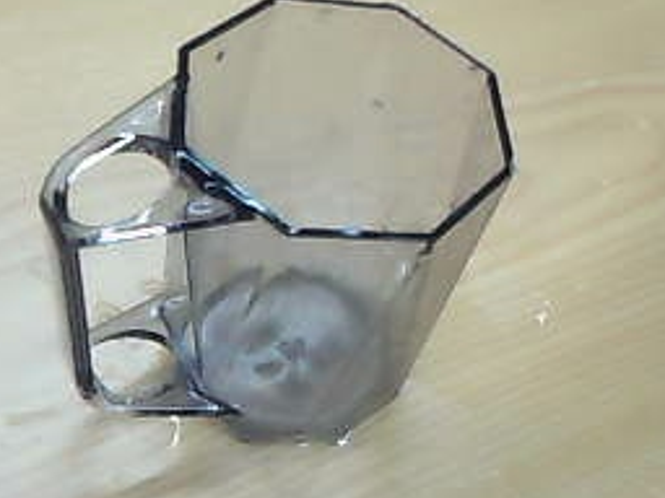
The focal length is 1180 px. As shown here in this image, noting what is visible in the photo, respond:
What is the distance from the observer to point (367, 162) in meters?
0.317

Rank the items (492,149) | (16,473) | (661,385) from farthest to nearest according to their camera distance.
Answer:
(661,385)
(16,473)
(492,149)

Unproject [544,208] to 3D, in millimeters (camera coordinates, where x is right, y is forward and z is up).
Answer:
(73, 403, 14)

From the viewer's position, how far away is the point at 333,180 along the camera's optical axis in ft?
1.056

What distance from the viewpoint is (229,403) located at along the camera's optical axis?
32.2 cm

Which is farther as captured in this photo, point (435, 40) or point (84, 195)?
point (84, 195)

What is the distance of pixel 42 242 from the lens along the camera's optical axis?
36.2 cm

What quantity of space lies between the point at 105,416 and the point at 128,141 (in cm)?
9.7

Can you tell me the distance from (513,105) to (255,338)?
0.184 metres

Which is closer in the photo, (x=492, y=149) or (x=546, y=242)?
(x=492, y=149)

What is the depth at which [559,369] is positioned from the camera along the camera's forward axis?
362 millimetres

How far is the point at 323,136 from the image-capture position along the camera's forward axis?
12.40 inches

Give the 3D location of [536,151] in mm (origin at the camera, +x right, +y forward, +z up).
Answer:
(73, 420, 35)

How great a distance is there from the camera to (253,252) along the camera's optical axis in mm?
258

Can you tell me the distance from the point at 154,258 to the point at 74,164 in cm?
9.5

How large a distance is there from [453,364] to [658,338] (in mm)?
71

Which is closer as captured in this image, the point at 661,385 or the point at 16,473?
the point at 16,473

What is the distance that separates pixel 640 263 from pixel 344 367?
14.4 cm

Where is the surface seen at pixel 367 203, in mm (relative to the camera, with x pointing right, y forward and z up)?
(10, 324, 12)

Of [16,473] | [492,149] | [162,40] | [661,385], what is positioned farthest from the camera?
[162,40]

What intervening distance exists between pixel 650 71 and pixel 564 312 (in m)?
0.136

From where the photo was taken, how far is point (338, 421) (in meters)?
0.325

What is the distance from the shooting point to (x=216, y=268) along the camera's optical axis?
10.65 inches
